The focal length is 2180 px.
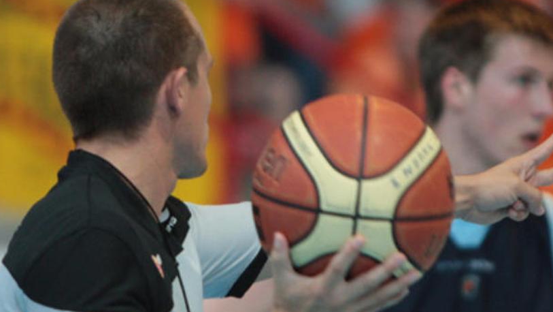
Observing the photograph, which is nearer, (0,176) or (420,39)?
(420,39)

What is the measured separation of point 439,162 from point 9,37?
8593 millimetres

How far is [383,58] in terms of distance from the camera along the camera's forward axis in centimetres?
1543

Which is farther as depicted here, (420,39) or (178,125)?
(420,39)

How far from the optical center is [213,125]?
14868mm

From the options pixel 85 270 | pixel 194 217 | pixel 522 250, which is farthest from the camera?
pixel 522 250

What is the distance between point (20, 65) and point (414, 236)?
8.85m

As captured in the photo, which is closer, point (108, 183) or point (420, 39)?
point (108, 183)

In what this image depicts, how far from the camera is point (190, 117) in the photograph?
5.66 m

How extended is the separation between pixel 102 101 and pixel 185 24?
0.34 meters

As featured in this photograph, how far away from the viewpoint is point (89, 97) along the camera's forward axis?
17.8 ft

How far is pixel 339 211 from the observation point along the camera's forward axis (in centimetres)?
503

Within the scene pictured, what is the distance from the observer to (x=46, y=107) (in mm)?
14137

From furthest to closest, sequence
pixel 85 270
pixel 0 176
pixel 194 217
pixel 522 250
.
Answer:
pixel 0 176 → pixel 522 250 → pixel 194 217 → pixel 85 270

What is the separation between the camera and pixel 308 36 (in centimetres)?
1554

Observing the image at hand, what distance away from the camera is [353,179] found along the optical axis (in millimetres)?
5082

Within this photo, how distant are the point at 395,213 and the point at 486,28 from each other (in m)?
4.77

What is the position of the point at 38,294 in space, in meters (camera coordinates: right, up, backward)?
(-0.54, -0.31, -4.94)

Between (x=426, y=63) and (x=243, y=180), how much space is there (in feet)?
17.0

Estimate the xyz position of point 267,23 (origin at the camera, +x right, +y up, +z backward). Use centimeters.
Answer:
(-6, 94, -1545)

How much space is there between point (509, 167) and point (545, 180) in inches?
4.6

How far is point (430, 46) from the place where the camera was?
9.93 metres

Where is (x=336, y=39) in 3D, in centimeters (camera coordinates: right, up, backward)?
(43, 83, -1558)
